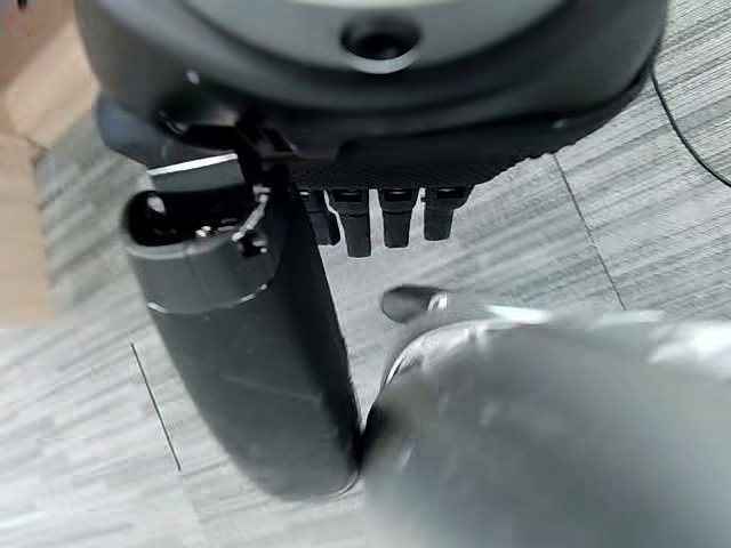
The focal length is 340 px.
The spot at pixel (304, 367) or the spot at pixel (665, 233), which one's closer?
the spot at pixel (304, 367)
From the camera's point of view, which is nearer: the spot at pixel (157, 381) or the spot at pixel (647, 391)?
the spot at pixel (647, 391)
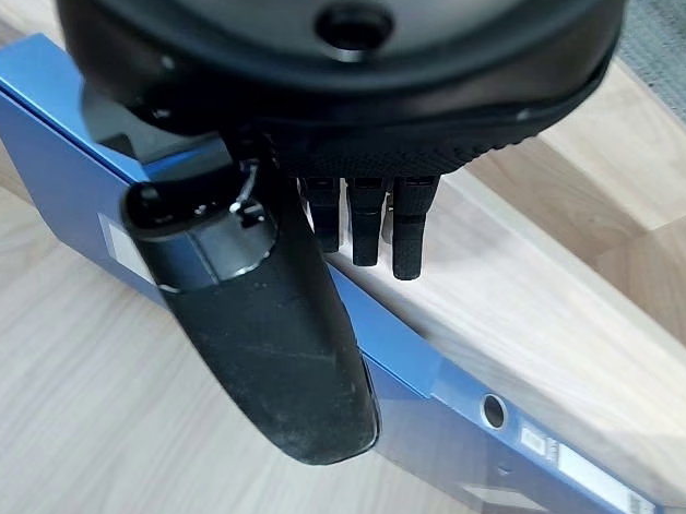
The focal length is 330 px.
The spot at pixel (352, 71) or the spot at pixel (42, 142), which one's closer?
the spot at pixel (352, 71)
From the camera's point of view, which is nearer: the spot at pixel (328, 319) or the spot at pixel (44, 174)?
the spot at pixel (328, 319)
